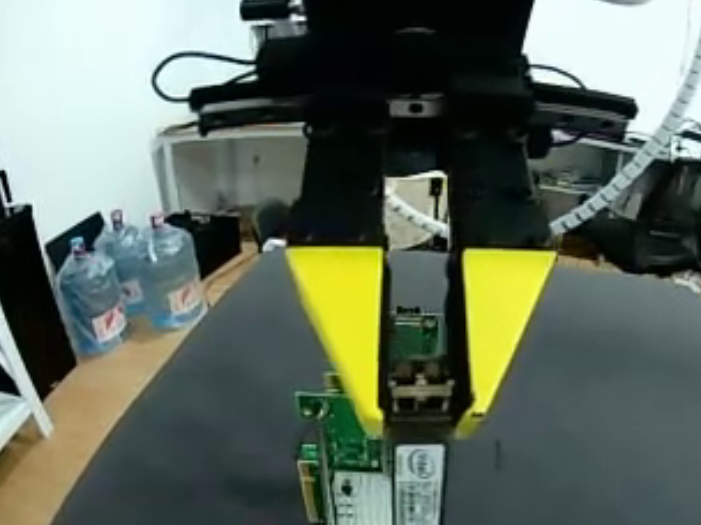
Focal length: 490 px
Q1. Could you estimate how far the surface at [74, 189] is from the camera (m)? Digits only.
A1. 2.16

Q2. The surface at [77, 171]: more than 0.96 m from the lens or not?
A2. Yes.

Q3. What depth does the camera see the surface at [543, 17] at (m)? Digits only.
A3. 2.56

